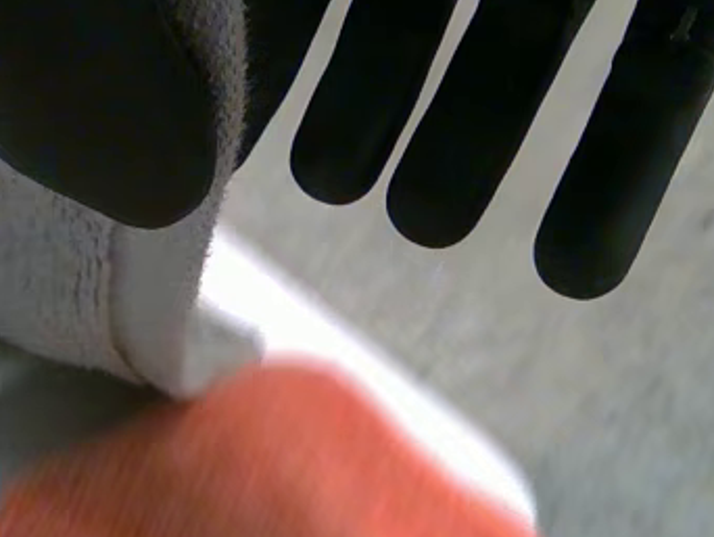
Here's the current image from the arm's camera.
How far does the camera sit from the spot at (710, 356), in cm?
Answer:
It's about 54.5cm away.
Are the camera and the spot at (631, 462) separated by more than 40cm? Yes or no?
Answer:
Yes.
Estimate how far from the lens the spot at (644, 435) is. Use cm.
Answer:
Close to 56.5cm.
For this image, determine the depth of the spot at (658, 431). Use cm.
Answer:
I'd estimate 56.3cm.
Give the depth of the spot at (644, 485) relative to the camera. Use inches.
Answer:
Roughly 22.6in.
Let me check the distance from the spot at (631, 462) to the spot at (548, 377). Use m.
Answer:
About 0.085m, straight-line.
